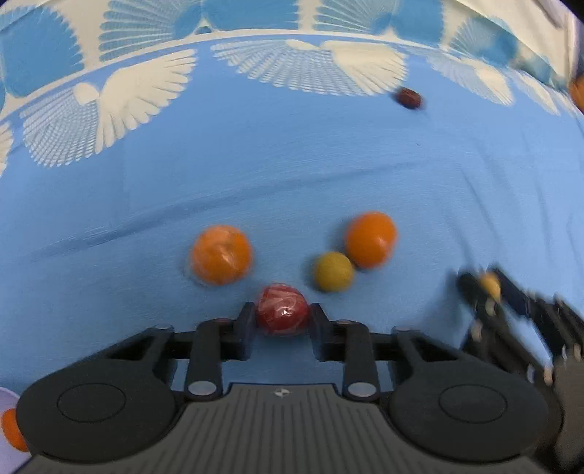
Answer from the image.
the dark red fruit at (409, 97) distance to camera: 25 centimetres
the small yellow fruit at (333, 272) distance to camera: 16 centimetres
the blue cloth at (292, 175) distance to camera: 21 centimetres
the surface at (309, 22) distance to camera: 30 centimetres
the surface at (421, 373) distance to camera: 6 centimetres
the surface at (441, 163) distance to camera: 23 centimetres
